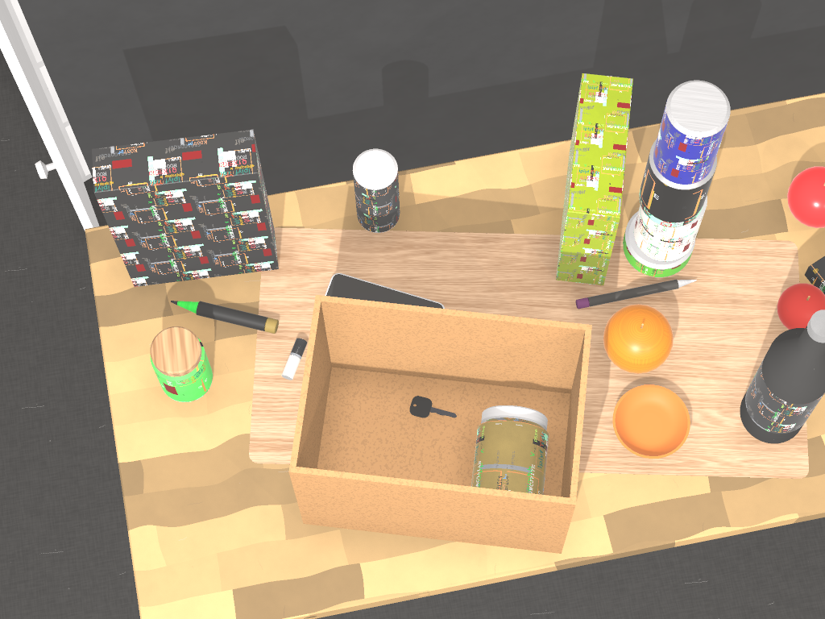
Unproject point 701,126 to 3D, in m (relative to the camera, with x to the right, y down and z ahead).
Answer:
(0.295, -0.187, 1.791)

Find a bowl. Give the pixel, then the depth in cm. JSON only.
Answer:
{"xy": [651, 421], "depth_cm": 206.8}

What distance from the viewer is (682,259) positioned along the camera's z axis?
211.1cm

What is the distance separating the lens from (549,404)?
2079 millimetres

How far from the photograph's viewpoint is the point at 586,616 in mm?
2858

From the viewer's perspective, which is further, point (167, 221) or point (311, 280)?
point (311, 280)

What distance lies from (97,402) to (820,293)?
1.390 m

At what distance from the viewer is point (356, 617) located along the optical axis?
9.389ft

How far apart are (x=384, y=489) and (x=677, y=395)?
41.5 cm

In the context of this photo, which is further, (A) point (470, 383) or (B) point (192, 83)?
(B) point (192, 83)

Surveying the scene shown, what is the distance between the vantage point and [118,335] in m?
2.120

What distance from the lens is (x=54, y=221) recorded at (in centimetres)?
312.3

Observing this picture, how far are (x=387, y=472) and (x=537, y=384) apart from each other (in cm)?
20.5

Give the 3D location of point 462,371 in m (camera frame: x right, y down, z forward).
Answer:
(0.059, 0.073, 2.057)

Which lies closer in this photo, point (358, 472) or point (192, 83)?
point (358, 472)

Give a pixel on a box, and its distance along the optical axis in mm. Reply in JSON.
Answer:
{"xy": [187, 207], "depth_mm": 1951}

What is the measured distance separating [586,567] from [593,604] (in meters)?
0.062

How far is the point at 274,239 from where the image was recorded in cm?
212.2

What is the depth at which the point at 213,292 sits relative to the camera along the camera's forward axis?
2.139m
